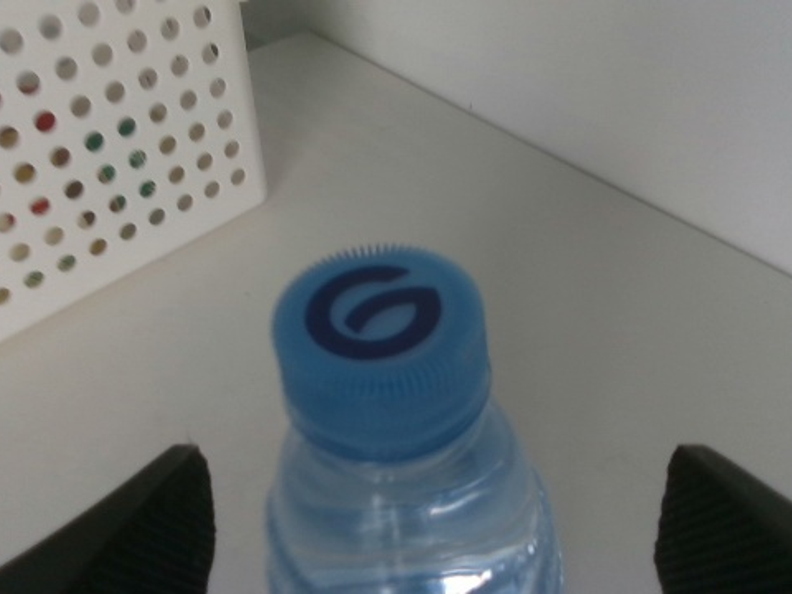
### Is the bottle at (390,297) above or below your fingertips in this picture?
Above.

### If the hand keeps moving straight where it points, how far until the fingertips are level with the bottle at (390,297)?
0.235 m.

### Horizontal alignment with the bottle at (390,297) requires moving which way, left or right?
Left.

